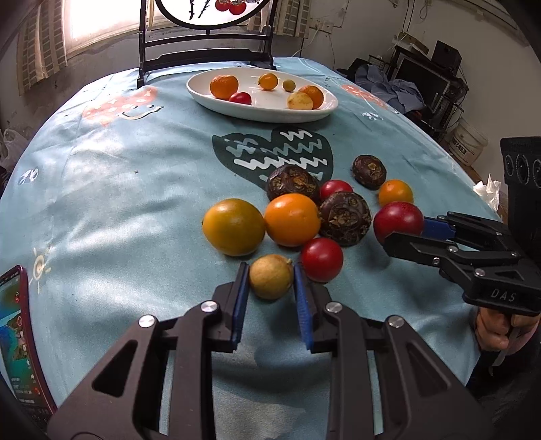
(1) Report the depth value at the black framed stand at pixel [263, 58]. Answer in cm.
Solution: 47.6
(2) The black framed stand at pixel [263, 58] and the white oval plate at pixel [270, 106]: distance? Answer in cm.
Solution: 33.2
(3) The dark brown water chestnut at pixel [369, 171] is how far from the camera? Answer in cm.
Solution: 21.0
